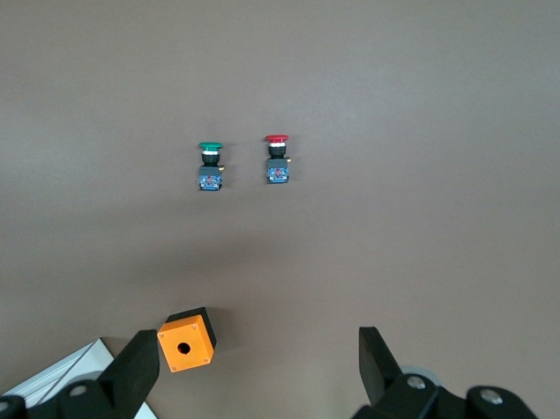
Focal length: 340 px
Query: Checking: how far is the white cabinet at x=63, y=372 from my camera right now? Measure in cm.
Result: approximately 57.3 centimetres
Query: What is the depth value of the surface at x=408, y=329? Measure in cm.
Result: approximately 64.0 centimetres
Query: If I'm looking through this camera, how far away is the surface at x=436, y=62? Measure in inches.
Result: approximately 21.7 inches
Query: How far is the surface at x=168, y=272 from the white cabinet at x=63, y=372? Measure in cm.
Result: approximately 23.6 centimetres
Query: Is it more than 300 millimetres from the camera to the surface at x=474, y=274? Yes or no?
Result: yes
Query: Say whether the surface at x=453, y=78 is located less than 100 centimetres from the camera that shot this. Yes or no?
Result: yes
